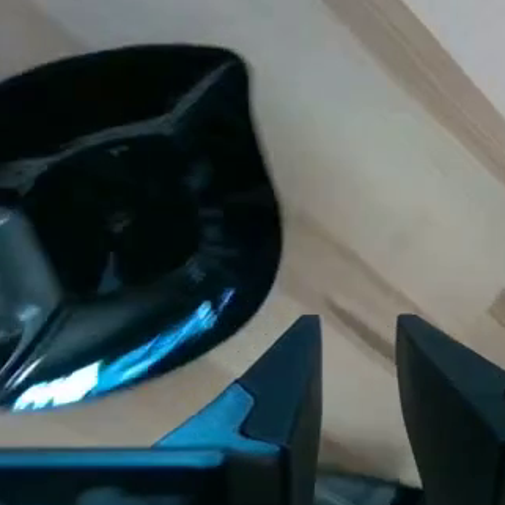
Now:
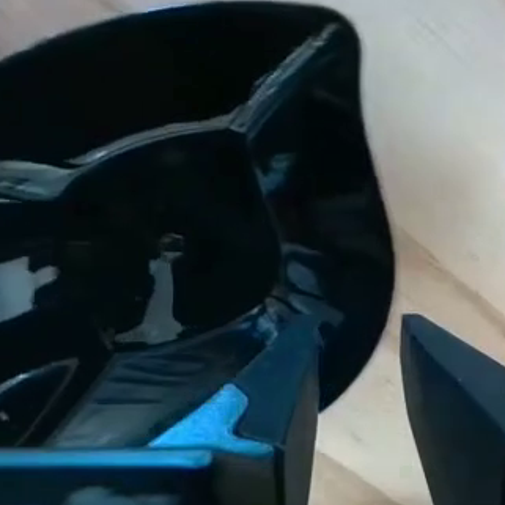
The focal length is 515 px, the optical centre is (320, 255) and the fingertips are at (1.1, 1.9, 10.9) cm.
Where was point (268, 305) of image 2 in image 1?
[192, 261]
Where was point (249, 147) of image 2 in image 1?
[174, 145]
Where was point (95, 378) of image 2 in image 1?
[54, 321]
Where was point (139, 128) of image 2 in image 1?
[93, 130]
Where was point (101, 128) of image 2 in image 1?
[65, 130]
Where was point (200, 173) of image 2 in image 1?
[138, 160]
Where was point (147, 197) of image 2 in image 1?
[99, 178]
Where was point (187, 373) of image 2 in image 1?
[131, 315]
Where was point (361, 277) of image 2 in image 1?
[255, 229]
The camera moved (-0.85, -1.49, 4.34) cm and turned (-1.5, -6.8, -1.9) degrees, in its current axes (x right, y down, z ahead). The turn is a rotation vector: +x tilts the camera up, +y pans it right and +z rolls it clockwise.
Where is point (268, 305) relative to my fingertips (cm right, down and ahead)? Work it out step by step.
Same point in image 1: (192, 261)
Lens distortion: small
With the camera's turn undone = (192, 261) rotated by (1.5, 6.8, 1.9) degrees = (255, 244)
Shift in y = 244 - 305 = -61 px
Pixels from centre = 244 - 255 = -11 px
Depth = (focal length * move down - pixels from centre * move ahead) / shift = (515 * (-1.49) - (-11) * 4.34) / (-61) = (-767.35 - (-47.74)) / (-61) = -719.61 / (-61) = 11.8 cm
Right of the camera = (x - centre x) * depth / focal length = (268 - 320) * 11.8 / 515 = -1.2 cm
Down from the camera = (y - centre y) * depth / focal length = (305 - 255) * 11.8 / 515 = 1.1 cm
From the fingertips = (right, down, depth) - fingertips = (-1.2, 1.1, 11.8) - (1.1, 1.9, 10.9) = (-2.3, -0.8, 0.9) cm
If I closed now, would that point be between the fingertips? maybe
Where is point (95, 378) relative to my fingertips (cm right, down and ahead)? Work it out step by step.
Same point in image 1: (54, 321)
Lens distortion: small
With the camera's turn undone = (54, 321) rotated by (1.5, 6.8, 1.9) degrees = (126, 297)
Shift in y = 297 - 378 = -81 px
Pixels from centre = 297 - 255 = 42 px
Depth = (focal length * move down - pixels from centre * move ahead) / shift = (515 * (-1.49) - 42 * 4.34) / (-81) = (-767.35 - 182.28) / (-81) = -949.63 / (-81) = 11.7 cm
Right of the camera = (x - centre x) * depth / focal length = (95 - 320) * 11.7 / 515 = -5.1 cm
Down from the camera = (y - centre y) * depth / focal length = (378 - 255) * 11.7 / 515 = 2.8 cm
From the fingertips = (right, down, depth) - fingertips = (-5.1, 2.8, 11.7) - (1.1, 1.9, 10.9) = (-6.2, 0.9, 0.8) cm
If I closed now, would that point be between the fingertips? no
